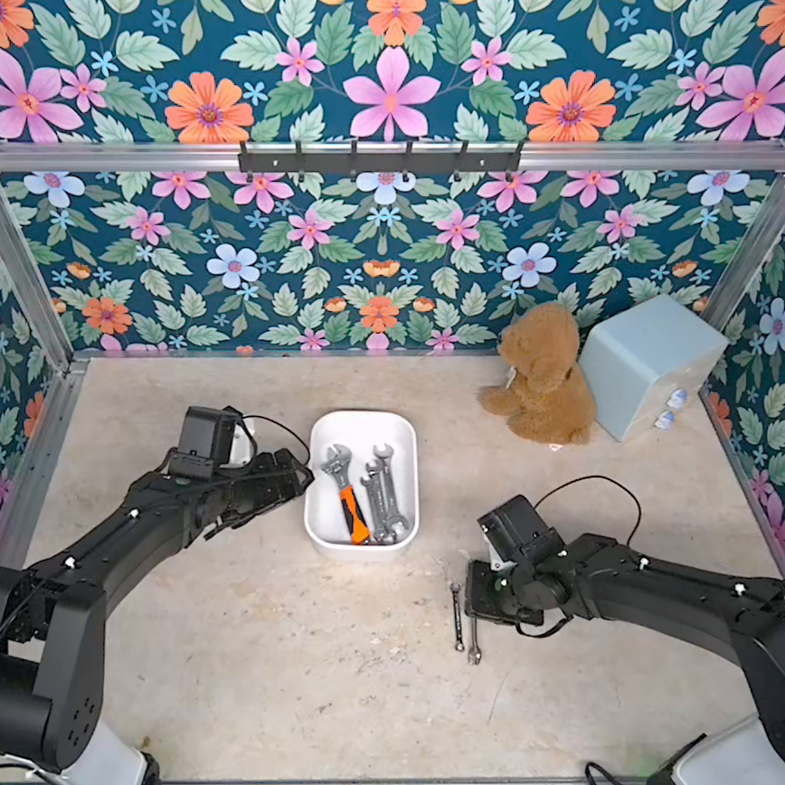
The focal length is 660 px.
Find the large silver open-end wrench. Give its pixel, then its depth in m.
(393, 524), 0.985 m
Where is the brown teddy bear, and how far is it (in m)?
(545, 397), 1.041 m
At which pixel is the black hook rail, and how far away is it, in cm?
(351, 161), 94.0 cm
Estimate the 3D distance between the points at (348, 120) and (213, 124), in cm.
19.0
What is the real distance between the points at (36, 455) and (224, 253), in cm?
47.2
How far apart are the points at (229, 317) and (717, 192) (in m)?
0.822
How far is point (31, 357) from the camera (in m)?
1.178
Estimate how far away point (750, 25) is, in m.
0.835
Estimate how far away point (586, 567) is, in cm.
64.8
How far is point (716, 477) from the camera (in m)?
1.064
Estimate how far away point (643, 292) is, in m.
1.168
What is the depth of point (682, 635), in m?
0.556
